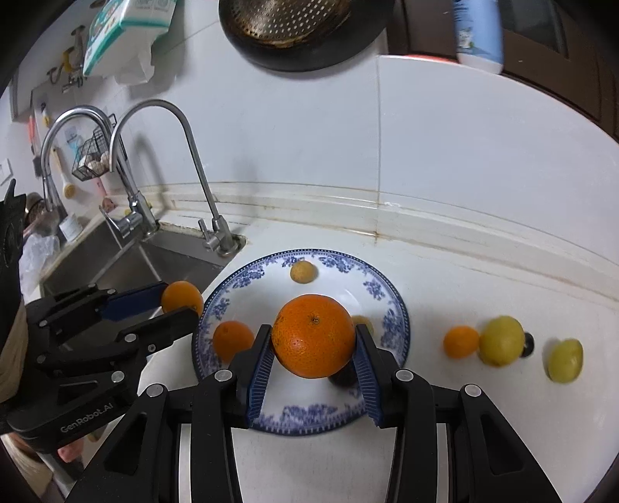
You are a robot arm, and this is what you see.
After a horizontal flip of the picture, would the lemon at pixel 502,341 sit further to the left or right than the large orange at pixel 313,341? left
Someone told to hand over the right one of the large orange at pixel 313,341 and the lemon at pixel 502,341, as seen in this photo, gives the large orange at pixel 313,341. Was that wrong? yes
